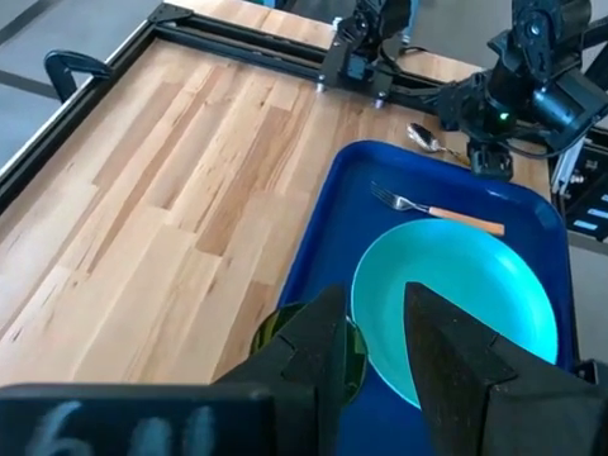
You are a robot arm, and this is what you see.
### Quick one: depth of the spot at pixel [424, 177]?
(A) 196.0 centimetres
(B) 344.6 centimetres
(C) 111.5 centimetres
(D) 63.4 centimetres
D

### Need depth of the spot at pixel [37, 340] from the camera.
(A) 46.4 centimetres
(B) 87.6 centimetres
A

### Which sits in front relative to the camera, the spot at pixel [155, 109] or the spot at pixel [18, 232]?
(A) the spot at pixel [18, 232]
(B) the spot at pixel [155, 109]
A

